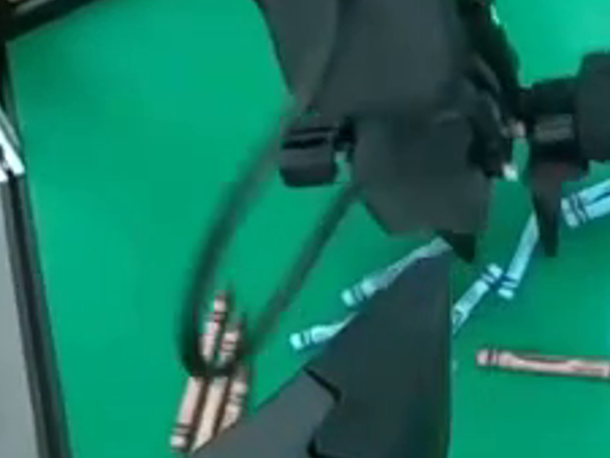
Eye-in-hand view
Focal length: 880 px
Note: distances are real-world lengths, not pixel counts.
Work out how far the spot at pixel [603, 155] is from the spot at pixel [592, 28]. Round it.
about 6 in
What distance separates the spot at pixel [63, 394] from the camera? Round it.
about 21 in
Is the spot at pixel [397, 161] in excess of 20 in from the lens? (yes/no)
no
What's the camera's distance to the spot at pixel [592, 28]? Round it.
about 19 in
Could you estimate how far the spot at pixel [44, 302] is from the camera? Round it.
about 22 in
Along the optical axis, what's the offset from the spot at pixel [603, 155] to the spot at pixel [177, 88]? Round it.
about 9 in
What's the distance to the spot at pixel [169, 79] from the camera position? Round it.
about 23 in
Please give distance of the spot at pixel [44, 302] from the spot at pixel [177, 88]. Round it.
about 6 in
